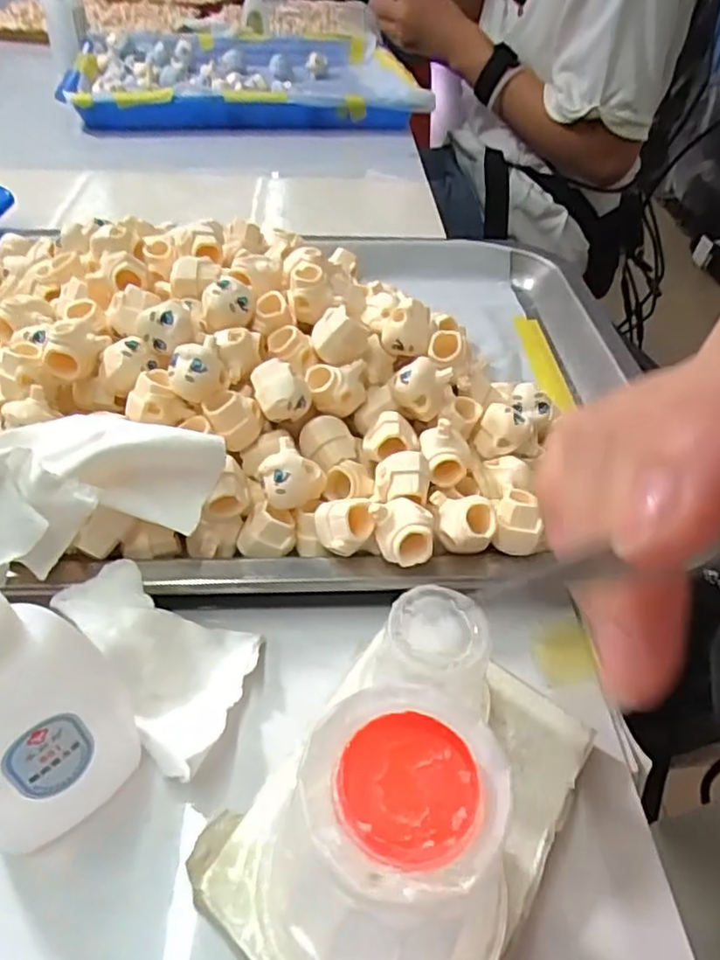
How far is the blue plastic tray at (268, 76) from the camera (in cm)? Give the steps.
Edge pixels: (56, 90), (430, 92)
Actual size ≈ 39.1 cm
Size in pixels = √((430 - 56)² + (92 - 90)²) = 374 px
Focal length ≈ 660 px
Distance from the camera = focal length × actual size / size in pixels = 660 × 39.1 / 374 = 69.0 cm
